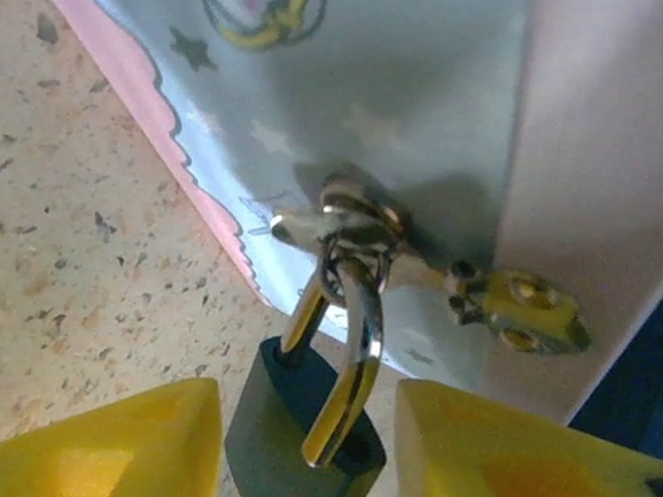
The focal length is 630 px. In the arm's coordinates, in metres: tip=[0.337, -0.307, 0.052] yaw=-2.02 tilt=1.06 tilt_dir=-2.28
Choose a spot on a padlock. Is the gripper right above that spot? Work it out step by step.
Padlock: at (306, 455)
Going straight down, the gripper lands at: (306, 410)
Gap right in the image ~ -0.006 m
Gap up in the image ~ 0.001 m
Image right, in the arm's axes = (cos(yaw), sin(yaw)) = (cos(-2.02), sin(-2.02)) = (-0.434, -0.901)
Image up, in the arm's axes = (-sin(yaw), cos(yaw)) = (0.901, -0.434)
Move = gap right * image right + gap up * image up = -0.006 * (-0.434, -0.901) + 0.001 * (0.901, -0.434) = (0.004, 0.005) m
New position = tip + move = (0.337, -0.307) + (0.004, 0.005) = (0.341, -0.302) m
Length of the move = sqrt(0.004**2 + 0.005**2) = 0.006 m
Lined up (within 0.02 m)? 0.006 < 0.02, so yes
